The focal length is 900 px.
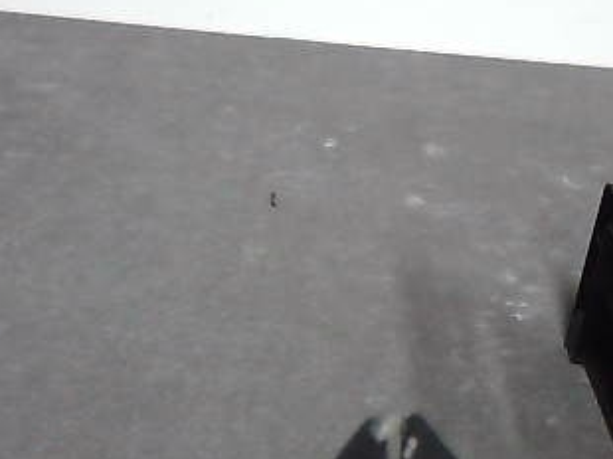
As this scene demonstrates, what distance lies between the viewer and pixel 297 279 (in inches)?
16.22

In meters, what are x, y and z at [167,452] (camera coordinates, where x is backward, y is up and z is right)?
(-0.312, -0.076, -0.047)

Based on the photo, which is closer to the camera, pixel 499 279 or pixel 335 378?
pixel 335 378

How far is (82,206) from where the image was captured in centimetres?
46.2

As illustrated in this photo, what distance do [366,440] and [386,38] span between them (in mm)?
644

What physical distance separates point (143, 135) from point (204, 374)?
0.758ft

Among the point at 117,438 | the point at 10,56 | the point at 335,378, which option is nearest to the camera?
the point at 117,438

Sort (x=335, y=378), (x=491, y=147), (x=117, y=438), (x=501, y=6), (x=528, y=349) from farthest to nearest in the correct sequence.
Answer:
1. (x=501, y=6)
2. (x=491, y=147)
3. (x=528, y=349)
4. (x=335, y=378)
5. (x=117, y=438)

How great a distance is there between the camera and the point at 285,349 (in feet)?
1.20

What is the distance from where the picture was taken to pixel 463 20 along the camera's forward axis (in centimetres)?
71.4

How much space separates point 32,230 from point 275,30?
34.6 cm

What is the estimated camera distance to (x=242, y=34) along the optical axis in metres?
0.73

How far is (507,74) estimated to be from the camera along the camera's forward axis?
0.69m

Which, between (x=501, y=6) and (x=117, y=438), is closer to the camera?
(x=117, y=438)

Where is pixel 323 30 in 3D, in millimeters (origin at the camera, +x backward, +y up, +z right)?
(-726, 160, 14)

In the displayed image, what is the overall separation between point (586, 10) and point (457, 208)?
30.9cm

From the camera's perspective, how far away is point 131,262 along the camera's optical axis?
41.9 cm

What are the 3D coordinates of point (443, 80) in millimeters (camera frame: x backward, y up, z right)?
(-665, 112, 103)

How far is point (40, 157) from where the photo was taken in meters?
0.51

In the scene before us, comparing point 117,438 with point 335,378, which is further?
point 335,378

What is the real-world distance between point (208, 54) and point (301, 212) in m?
0.25

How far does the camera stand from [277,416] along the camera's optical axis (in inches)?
13.00

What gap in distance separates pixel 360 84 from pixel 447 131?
0.304ft
